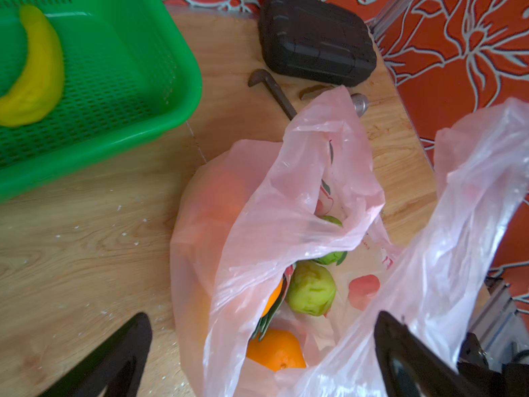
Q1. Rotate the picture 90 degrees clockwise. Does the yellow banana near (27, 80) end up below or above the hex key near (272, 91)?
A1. Above

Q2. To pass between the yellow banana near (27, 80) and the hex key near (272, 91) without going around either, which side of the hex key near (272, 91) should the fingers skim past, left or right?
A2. Left

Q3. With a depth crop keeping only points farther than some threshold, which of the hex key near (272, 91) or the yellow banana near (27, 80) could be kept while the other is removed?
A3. The hex key

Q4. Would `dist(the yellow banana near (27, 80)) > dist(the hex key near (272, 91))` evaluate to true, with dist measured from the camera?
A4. No

